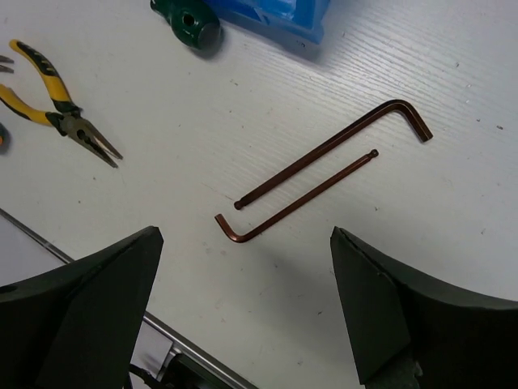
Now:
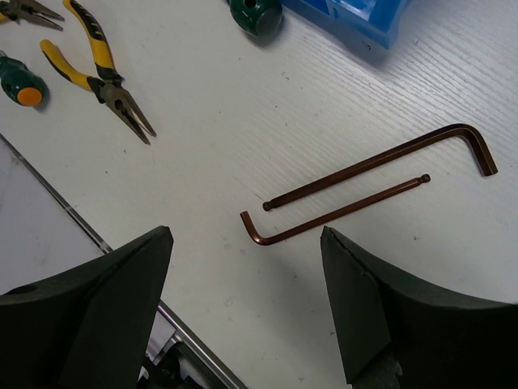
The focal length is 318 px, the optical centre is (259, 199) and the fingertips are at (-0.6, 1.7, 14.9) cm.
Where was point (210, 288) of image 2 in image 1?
[198, 294]
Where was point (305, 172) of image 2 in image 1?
[267, 167]
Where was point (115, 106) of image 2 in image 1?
[78, 136]
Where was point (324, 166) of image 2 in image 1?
[283, 159]
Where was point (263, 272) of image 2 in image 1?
[246, 269]
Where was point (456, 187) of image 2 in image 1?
[401, 156]
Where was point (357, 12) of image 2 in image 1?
[283, 16]
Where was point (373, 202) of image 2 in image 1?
[332, 183]
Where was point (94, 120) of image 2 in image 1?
[58, 153]
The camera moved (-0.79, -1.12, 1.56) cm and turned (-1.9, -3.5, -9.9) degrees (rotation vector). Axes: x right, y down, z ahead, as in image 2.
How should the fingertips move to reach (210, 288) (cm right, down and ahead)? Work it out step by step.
In image 1: (198, 294)
Lens distortion: small
Corrected for the turn = (198, 294) rotated by (1.9, 3.5, 9.9) degrees = (204, 272)
Disparity in y = 272 - 288 = -16 px
Pixels from centre = 272 - 199 = 73 px
Depth = (focal length * move down - pixels from centre * move ahead) / disparity = (318 * (-1.12) - 73 * 1.56) / (-16) = (-356.16 - 113.88) / (-16) = -470.04 / (-16) = 29.4 cm
Right of the camera = (x - centre x) * depth / focal length = (210 - 259) * 29.4 / 318 = -4.5 cm
Down from the camera = (y - centre y) * depth / focal length = (288 - 199) * 29.4 / 318 = 8.2 cm
From the fingertips = (right, down, depth) - fingertips = (-4.5, 8.2, 29.4) - (-0.6, 1.7, 14.9) = (-3.9, 6.5, 14.5) cm
Between the fingers? no
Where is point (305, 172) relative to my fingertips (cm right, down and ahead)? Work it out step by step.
In image 1: (267, 167)
Lens distortion: small
Corrected for the turn = (267, 167) rotated by (1.9, 3.5, 9.9) degrees = (293, 160)
Disparity in x = 293 - 305 = -12 px
Pixels from centre = 293 - 259 = 34 px
Depth = (focal length * move right - pixels from centre * move ahead) / disparity = (318 * (-0.79) - 34 * 1.56) / (-12) = (-251.22 - 53.04) / (-12) = -304.26 / (-12) = 25.4 cm
Right of the camera = (x - centre x) * depth / focal length = (305 - 259) * 25.4 / 318 = 3.7 cm
Down from the camera = (y - centre y) * depth / focal length = (172 - 199) * 25.4 / 318 = -2.2 cm
From the fingertips = (right, down, depth) - fingertips = (3.7, -2.2, 25.4) - (-0.6, 1.7, 14.9) = (4.3, -3.9, 10.5) cm
Between the fingers? no
